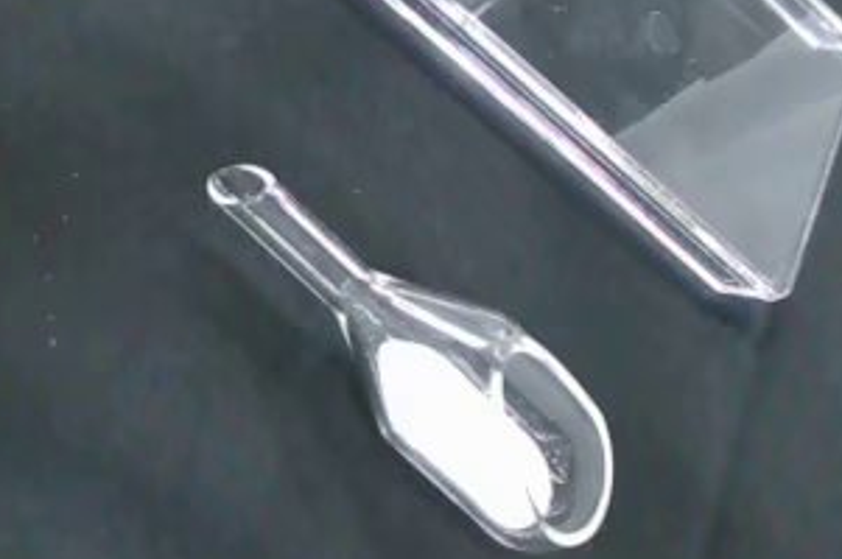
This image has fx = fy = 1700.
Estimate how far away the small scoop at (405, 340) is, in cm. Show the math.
Real size ≈ 10.7 cm
Endpoints: (220, 171), (600, 518)
Size in pixels = √((600 − 220)² + (518 − 171)²) = 515 px
Distance from the camera = focal length × real size / size in pixels = 1700 × 10.7 / 515 = 35.3 cm
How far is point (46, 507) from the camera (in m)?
0.31
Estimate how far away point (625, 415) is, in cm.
39.1
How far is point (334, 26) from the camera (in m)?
0.38
